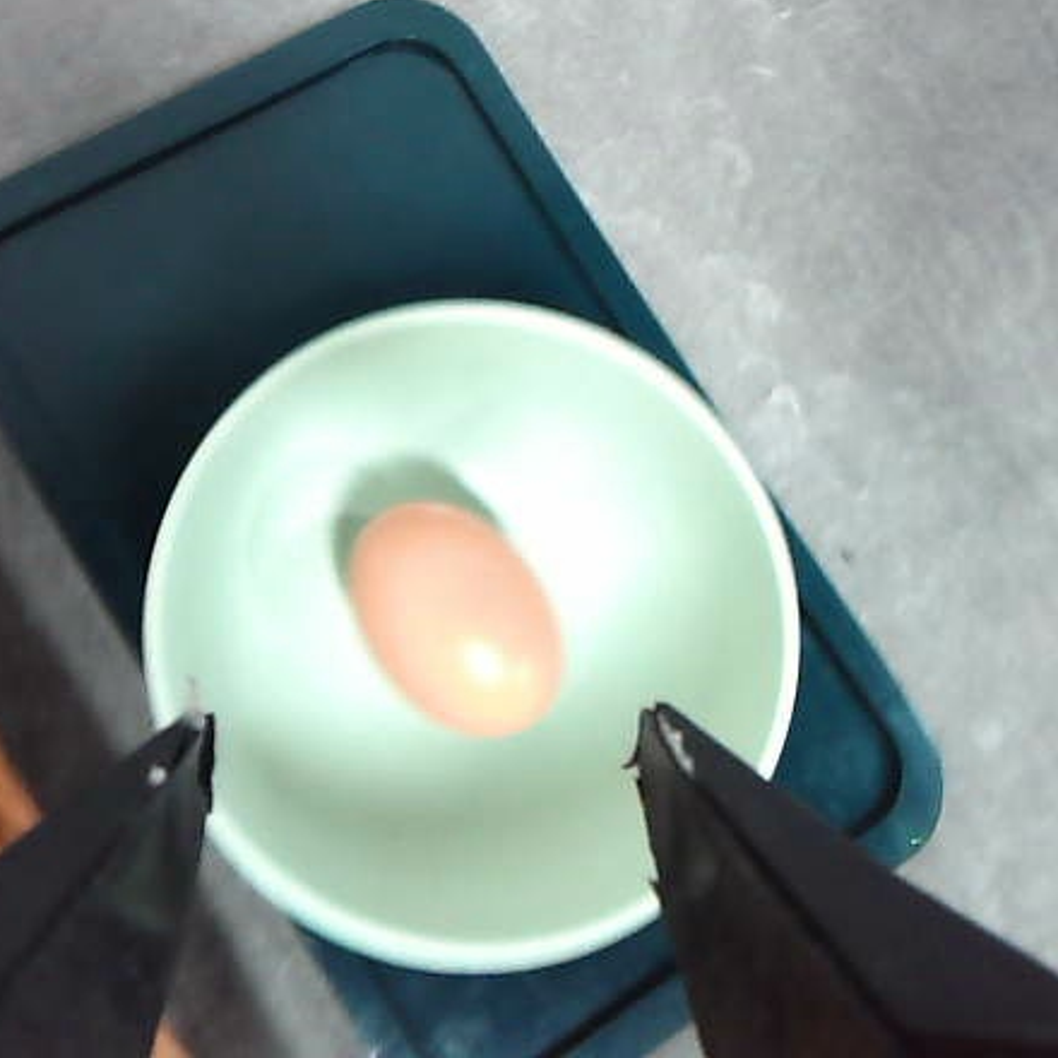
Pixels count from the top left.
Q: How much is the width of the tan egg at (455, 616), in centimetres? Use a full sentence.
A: The tan egg at (455, 616) is approximately 4.4 cm in width.
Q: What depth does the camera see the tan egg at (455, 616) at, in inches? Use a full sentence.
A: The tan egg at (455, 616) appears at a camera distance of 10.5 in.
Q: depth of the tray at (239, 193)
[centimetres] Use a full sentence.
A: The tray at (239, 193) lies at roughly 29.6 cm from the camera.
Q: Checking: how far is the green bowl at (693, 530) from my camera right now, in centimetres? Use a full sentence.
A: Looking through the camera, the green bowl at (693, 530) is about 25.9 cm away.
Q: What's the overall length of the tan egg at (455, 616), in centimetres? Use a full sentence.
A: The longest side of the tan egg at (455, 616) is approximately 6.3 cm.
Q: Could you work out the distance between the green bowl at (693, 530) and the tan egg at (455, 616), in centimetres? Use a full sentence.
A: The segment joining the green bowl at (693, 530) and the tan egg at (455, 616) has a length of 6.1 cm.
